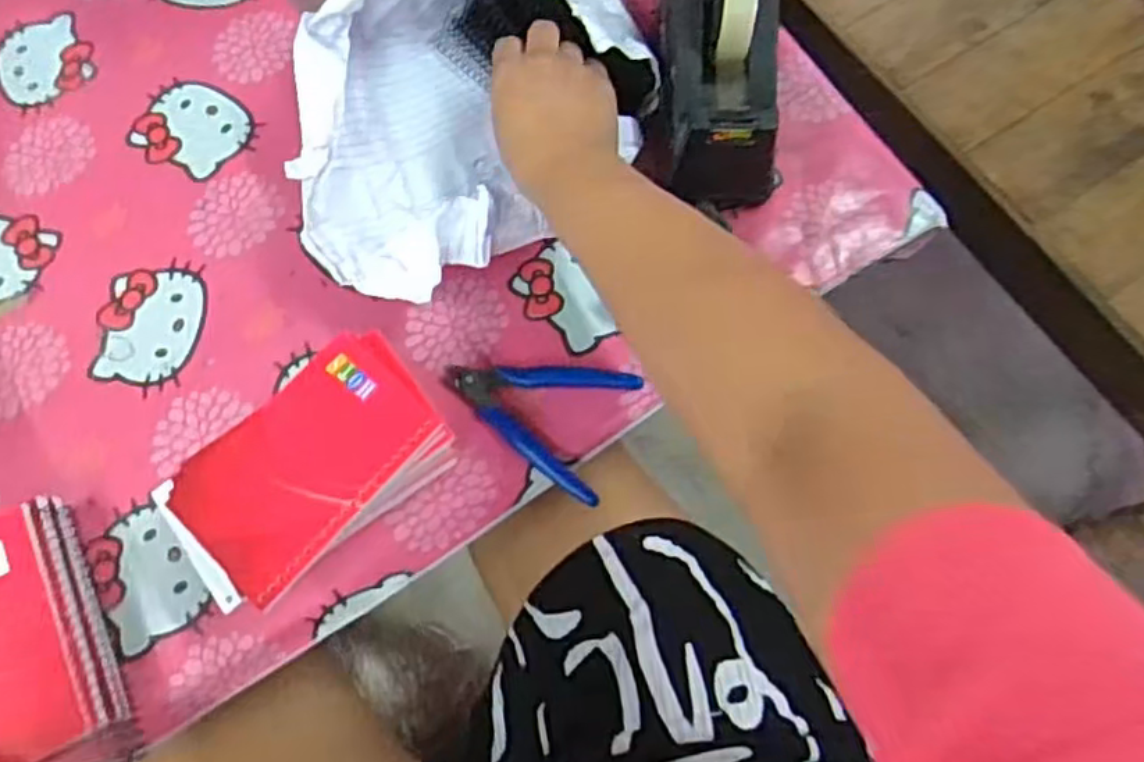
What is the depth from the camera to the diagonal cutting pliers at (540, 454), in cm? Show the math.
Edge pixels: (448, 382), (644, 383)
True size parallel to the image plane: about 12.4 cm
Size in pixels = sqrt((644 - 448)^2 + (383 - 382)^2) = 196 px
Focal length: about 880 px
Distance from the camera = focal length * true size / size in pixels = 880 * 12.4 / 196 = 55.7 cm
